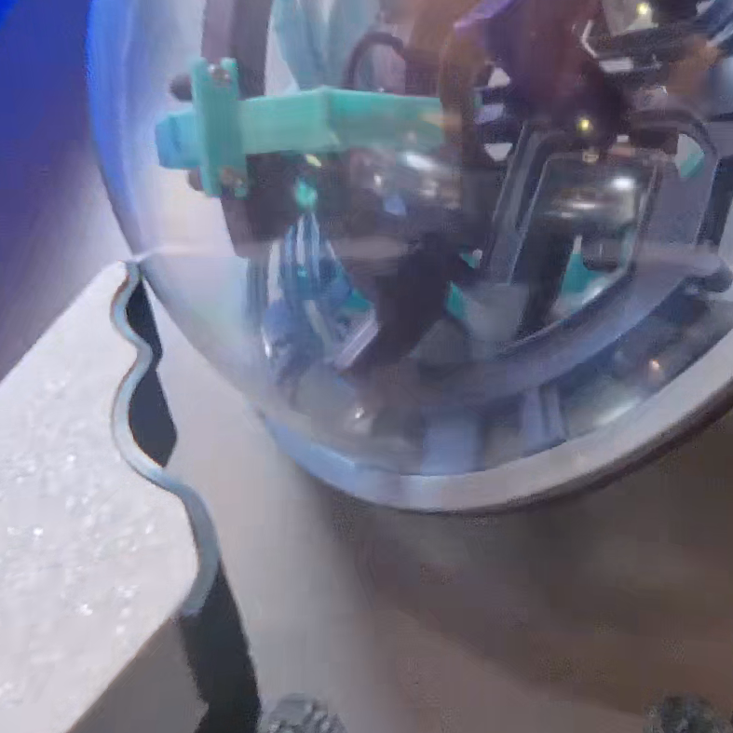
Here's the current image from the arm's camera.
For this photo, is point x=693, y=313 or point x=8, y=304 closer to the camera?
point x=693, y=313
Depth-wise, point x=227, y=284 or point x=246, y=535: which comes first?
Point x=227, y=284, it seems.
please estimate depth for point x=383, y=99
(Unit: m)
Roughly 0.102 meters.
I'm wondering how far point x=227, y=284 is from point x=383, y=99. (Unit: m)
About 0.037 meters apart.
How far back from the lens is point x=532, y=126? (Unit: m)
0.101 meters or so.
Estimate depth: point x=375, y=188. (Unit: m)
0.106 meters or so.
